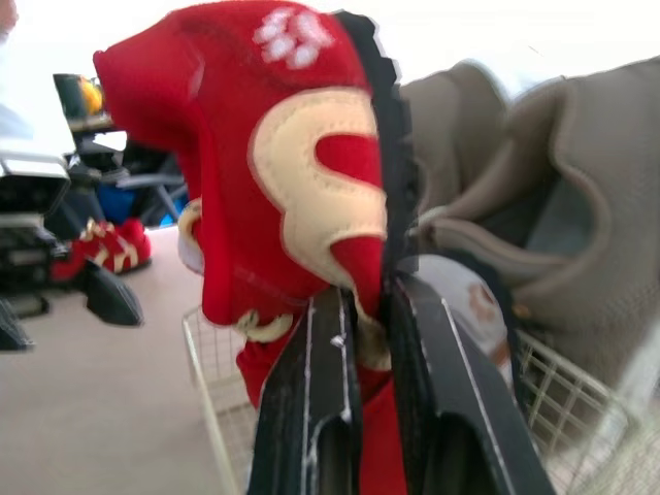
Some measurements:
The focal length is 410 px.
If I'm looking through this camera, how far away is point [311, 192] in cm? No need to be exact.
8
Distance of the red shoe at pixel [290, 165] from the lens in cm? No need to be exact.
8
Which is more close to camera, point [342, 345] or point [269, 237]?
point [342, 345]
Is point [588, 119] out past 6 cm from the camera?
Yes
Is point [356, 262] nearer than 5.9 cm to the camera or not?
No
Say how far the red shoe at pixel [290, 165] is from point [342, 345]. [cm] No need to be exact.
4
